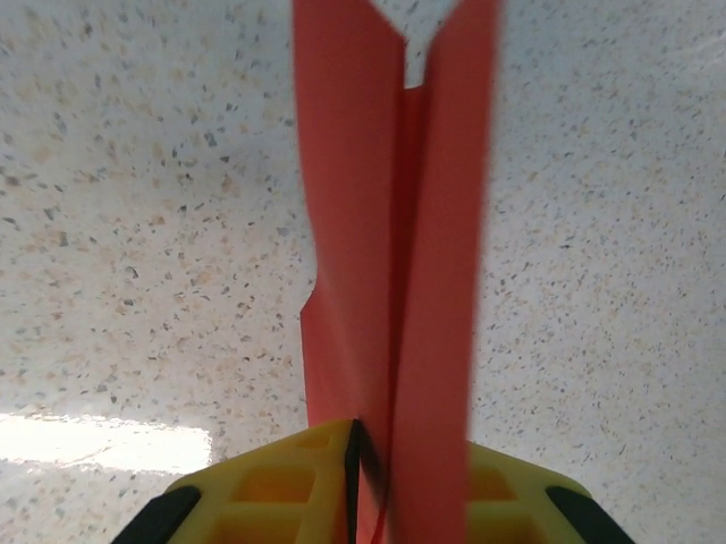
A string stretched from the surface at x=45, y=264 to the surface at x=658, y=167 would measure 29 cm.
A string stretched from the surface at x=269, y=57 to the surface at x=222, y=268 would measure 8 cm.
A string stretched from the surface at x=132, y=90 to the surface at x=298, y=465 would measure 13 cm.
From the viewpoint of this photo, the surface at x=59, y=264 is 14 cm away.
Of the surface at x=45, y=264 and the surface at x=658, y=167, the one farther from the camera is the surface at x=658, y=167.
